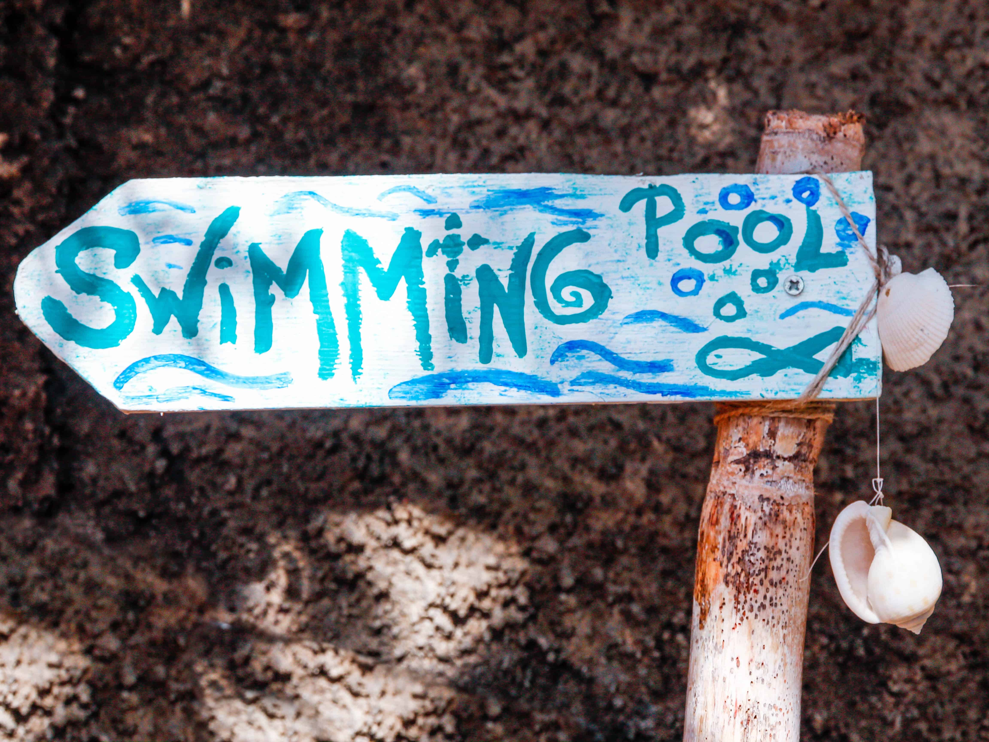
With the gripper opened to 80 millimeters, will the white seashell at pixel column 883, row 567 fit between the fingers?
yes
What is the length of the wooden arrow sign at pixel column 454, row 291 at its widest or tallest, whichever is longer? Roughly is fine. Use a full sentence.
The span of the wooden arrow sign at pixel column 454, row 291 along its longest direction is 376 millimeters.
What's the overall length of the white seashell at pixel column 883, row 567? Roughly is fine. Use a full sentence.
The longest measurement of the white seashell at pixel column 883, row 567 is around 60 millimeters.
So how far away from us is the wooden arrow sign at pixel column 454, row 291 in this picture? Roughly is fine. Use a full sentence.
The wooden arrow sign at pixel column 454, row 291 is at a depth of 412 millimeters.
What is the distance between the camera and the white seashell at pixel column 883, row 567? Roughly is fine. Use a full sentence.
The photo places the white seashell at pixel column 883, row 567 at a depth of 391 millimeters.
